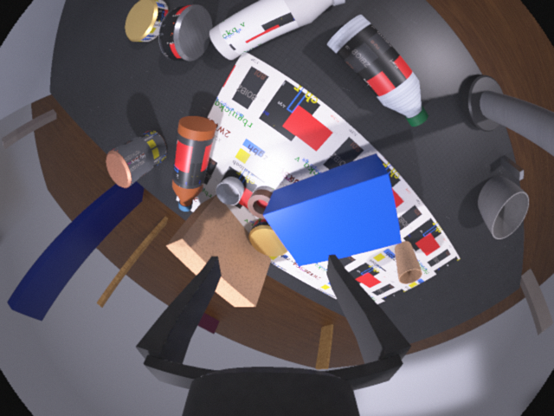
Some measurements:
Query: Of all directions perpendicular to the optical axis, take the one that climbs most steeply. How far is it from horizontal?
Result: 39°.
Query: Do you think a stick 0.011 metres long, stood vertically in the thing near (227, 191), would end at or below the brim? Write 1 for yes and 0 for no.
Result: 1
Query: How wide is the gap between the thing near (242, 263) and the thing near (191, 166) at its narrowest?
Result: 0.007 metres.
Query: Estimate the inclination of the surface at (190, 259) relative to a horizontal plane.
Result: 0°.
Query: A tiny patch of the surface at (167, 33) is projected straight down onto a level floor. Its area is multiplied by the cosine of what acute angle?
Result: 6°.
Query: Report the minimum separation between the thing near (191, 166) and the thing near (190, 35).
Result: 0.091 metres.
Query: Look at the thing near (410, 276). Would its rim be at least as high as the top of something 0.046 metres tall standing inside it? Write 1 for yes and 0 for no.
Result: 1
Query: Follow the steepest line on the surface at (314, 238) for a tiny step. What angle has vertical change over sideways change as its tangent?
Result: 0°.
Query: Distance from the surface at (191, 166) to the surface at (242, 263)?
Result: 0.207 metres.
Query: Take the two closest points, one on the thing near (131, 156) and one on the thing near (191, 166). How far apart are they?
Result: 0.046 metres.
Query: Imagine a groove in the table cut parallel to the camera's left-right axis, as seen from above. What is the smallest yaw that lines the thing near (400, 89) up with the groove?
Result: 42°.
